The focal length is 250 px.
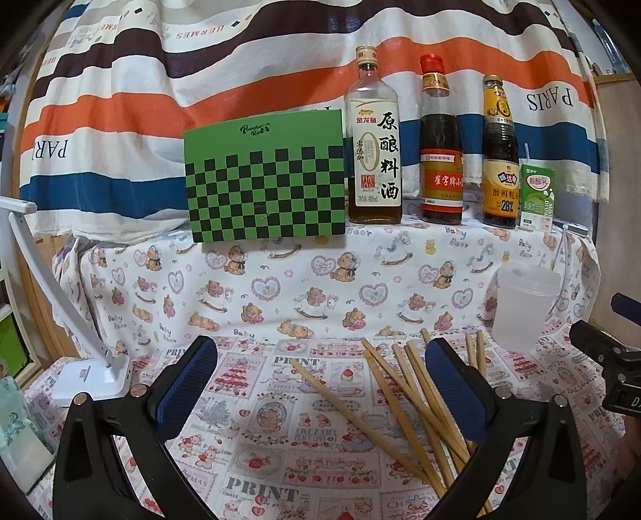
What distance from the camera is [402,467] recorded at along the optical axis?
0.436 feet

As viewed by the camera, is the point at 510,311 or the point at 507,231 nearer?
the point at 510,311

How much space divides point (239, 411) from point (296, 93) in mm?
421

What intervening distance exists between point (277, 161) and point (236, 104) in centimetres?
14.8

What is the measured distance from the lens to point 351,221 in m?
0.31

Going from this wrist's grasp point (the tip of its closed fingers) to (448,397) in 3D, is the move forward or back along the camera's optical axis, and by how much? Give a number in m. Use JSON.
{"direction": "back", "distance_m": 0.053}

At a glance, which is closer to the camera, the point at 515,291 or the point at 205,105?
the point at 515,291

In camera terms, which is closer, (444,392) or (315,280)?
(444,392)

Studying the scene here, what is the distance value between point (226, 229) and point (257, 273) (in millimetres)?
65

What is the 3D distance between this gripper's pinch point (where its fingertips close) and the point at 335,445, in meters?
0.12

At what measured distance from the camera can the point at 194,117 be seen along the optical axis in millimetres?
272

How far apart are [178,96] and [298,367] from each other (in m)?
0.41

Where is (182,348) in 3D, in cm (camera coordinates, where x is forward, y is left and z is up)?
(30.3, 19.8, -11.8)

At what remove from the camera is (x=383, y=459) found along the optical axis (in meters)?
0.14

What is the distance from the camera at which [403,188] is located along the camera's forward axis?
1.061 ft

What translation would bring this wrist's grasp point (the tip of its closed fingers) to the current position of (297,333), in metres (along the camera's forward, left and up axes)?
(0.191, 0.028, -0.054)

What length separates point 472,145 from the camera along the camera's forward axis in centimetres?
28.5

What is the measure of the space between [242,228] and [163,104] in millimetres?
235

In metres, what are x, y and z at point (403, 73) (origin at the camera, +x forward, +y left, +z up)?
(0.252, -0.119, 0.274)

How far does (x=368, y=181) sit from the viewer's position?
28.4 cm

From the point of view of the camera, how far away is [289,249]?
28.0cm

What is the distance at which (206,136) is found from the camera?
0.709 ft

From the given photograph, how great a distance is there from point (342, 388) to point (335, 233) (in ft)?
0.53

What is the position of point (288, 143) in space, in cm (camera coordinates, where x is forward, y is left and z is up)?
(22.0, 3.0, 12.3)

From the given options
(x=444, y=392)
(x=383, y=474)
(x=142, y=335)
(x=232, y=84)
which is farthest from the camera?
(x=142, y=335)

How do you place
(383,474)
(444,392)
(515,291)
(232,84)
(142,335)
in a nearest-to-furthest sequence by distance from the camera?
(444,392) < (383,474) < (515,291) < (232,84) < (142,335)

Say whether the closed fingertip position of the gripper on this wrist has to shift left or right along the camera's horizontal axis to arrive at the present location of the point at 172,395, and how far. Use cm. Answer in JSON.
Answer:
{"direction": "left", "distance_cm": 4.9}
